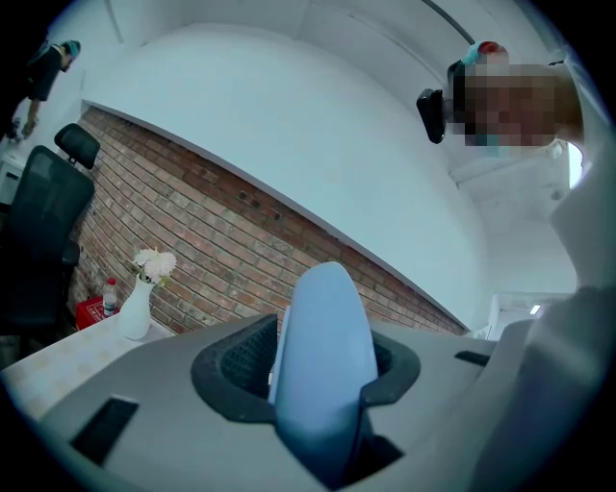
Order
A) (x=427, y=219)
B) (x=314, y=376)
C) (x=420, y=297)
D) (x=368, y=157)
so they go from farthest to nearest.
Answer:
(x=420, y=297) > (x=427, y=219) > (x=368, y=157) > (x=314, y=376)

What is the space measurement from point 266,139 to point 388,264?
2.842ft

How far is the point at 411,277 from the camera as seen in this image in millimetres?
764

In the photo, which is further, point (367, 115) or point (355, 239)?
point (367, 115)

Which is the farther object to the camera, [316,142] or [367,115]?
[367,115]

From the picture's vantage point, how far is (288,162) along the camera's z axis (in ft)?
1.91

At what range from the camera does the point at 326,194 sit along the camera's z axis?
0.62 m

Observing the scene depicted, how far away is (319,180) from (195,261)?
26.38 inches

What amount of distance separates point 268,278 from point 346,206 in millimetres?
495

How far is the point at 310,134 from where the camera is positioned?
24.42 inches

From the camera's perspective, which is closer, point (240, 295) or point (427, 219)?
point (240, 295)

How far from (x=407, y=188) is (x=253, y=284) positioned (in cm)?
103.9

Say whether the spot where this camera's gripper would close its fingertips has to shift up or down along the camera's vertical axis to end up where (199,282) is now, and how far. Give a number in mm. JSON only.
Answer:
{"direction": "down", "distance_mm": 122}

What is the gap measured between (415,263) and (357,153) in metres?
0.73

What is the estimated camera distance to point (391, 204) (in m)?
0.73

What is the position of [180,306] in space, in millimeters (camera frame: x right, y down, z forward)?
(-596, 289, 521)

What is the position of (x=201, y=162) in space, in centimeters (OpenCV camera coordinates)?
(-55.0, -42.4, 59.5)

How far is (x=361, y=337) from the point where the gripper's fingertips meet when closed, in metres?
0.04

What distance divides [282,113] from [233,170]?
15.50 inches

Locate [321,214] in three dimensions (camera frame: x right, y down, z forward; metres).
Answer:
(0.059, -0.129, 0.616)

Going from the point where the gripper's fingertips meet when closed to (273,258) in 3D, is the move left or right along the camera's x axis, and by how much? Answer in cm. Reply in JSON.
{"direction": "left", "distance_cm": 17.0}

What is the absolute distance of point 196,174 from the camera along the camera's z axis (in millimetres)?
587

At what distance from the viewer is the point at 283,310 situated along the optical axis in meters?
0.67

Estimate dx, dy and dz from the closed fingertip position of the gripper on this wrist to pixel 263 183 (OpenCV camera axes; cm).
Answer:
(-19.3, -30.8, 45.1)

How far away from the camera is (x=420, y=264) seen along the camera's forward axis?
31.13 inches

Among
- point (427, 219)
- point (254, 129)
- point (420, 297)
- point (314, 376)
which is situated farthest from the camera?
point (420, 297)

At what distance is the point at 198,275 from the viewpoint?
563 millimetres
